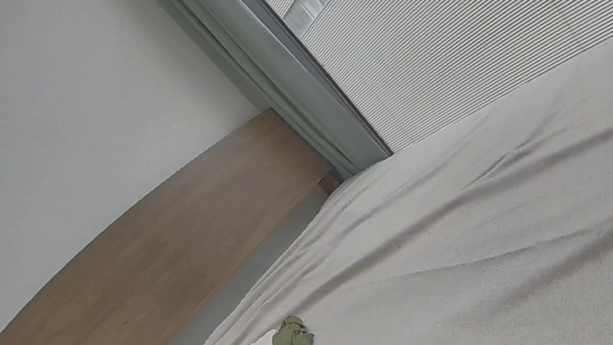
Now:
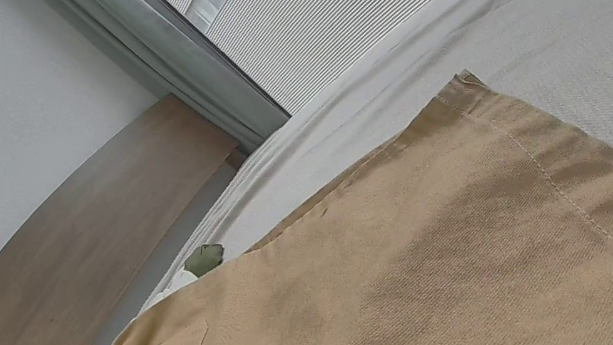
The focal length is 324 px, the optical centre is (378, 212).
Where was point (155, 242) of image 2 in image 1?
[237, 261]
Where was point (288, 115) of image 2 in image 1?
[385, 150]
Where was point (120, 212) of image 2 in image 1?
[208, 227]
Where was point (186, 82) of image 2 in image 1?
[289, 101]
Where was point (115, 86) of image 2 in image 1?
[217, 92]
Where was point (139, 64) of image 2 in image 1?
[244, 75]
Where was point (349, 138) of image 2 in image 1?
[476, 308]
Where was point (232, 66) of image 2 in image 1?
[337, 91]
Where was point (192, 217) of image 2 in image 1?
[277, 239]
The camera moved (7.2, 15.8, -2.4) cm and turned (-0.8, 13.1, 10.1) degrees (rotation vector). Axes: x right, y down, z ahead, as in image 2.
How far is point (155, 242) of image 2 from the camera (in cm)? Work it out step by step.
Same point in image 1: (237, 261)
Lens distortion: too large to triangulate
Estimated depth: about 95.1 cm
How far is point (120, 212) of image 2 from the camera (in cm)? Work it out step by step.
Same point in image 1: (208, 227)
Lens distortion: too large to triangulate
Estimated depth: about 90.1 cm
